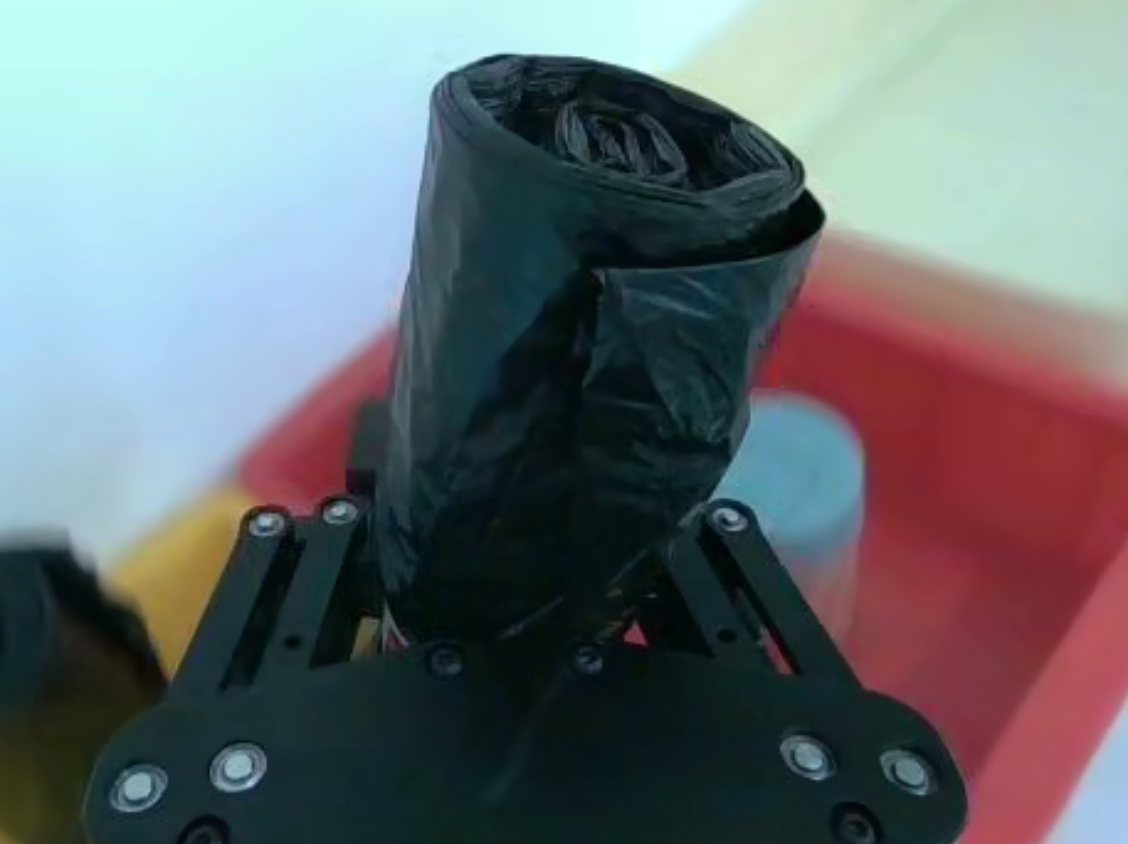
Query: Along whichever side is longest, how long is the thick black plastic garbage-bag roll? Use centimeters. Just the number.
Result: 7.3
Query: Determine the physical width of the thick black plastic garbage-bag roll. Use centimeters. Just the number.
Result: 4.1
